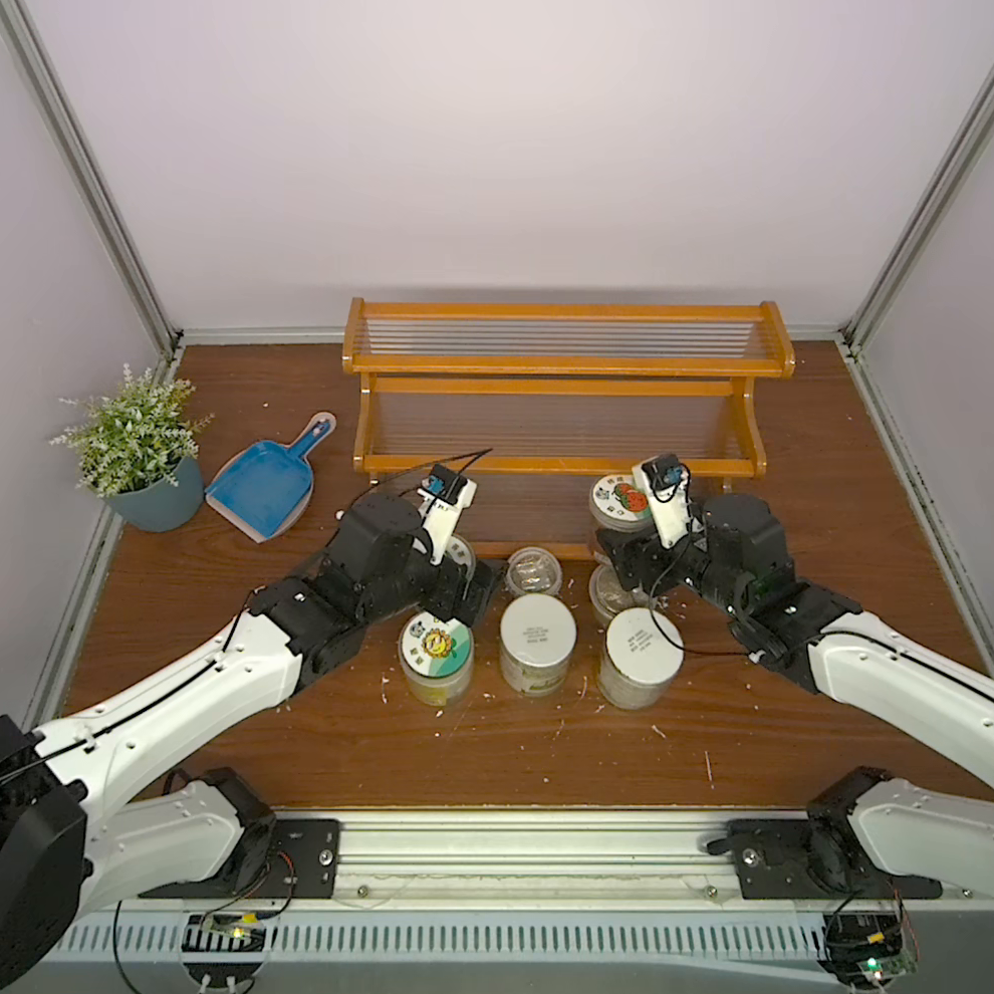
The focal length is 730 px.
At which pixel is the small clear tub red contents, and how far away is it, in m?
(530, 569), 0.894 m
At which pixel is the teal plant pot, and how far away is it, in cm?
(169, 505), 91.5 cm
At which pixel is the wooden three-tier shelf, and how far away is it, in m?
(519, 395), 0.974 m
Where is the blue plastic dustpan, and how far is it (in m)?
(263, 487), 1.048 m
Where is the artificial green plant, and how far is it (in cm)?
(134, 436), 89.0 cm
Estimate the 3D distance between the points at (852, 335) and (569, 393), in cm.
60.7
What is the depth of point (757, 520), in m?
0.647
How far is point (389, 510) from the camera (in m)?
0.646
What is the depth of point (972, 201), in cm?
100.0
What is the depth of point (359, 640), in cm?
62.0
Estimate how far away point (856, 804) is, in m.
0.642
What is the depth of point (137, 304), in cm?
118.2
